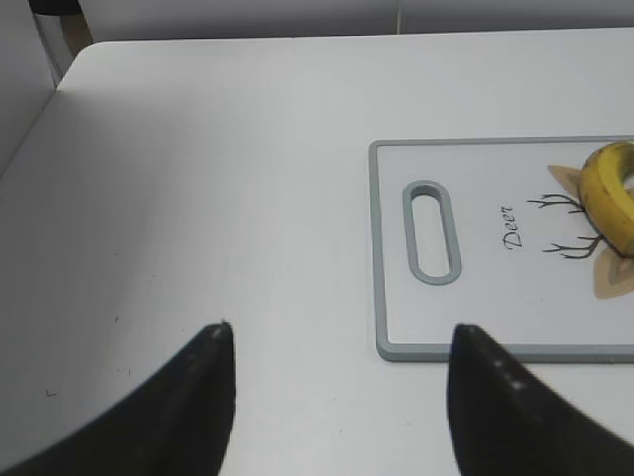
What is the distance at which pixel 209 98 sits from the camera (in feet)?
1.982

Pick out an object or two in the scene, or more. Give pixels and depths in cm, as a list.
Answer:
- board (417, 336): 38.9 cm

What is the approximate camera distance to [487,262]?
1.399 ft

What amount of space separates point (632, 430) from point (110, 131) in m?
0.523

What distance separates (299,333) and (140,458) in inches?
13.09

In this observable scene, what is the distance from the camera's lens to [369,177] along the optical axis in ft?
1.633

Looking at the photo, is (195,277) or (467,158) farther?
(467,158)

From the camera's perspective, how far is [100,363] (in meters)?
0.399

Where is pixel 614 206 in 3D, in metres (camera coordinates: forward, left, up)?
(0.415, -0.225, 0.024)

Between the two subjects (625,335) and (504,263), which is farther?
(504,263)

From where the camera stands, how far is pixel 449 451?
34.1cm

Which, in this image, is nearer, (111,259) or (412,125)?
(111,259)

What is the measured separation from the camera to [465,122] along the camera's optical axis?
546 mm

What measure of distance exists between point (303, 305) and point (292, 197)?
117 mm

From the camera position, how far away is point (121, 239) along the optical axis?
47.5 cm

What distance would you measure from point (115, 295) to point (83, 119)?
250 millimetres

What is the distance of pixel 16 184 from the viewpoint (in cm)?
53.2

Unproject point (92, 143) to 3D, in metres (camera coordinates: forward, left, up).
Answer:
(0.566, 0.228, 0.097)
